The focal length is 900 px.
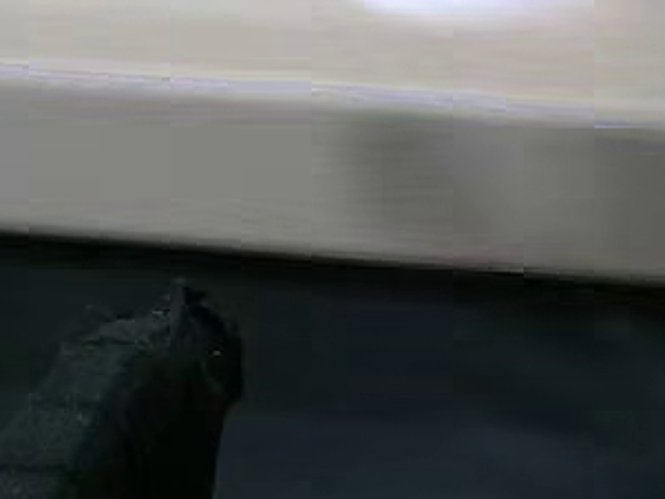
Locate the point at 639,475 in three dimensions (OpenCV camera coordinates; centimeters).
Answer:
(4.4, 3.3, 12.6)

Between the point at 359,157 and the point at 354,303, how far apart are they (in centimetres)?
3.0

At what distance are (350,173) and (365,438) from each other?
0.126ft

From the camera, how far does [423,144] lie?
0.13 meters

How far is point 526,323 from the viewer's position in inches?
5.68

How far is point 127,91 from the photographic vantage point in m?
0.13

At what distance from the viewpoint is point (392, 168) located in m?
0.13

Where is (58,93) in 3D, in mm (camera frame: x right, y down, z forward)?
(-37, -21, 132)

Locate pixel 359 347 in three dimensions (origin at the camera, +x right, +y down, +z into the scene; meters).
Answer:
(0.004, 0.016, 0.143)

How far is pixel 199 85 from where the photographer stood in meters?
0.13

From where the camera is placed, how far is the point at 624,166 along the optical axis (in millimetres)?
122

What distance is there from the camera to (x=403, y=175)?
0.13m

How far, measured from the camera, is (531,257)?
0.13 m

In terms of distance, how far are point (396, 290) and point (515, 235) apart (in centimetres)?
2.7

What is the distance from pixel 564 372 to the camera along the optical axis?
13.8 centimetres

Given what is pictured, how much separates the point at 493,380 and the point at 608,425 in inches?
0.73
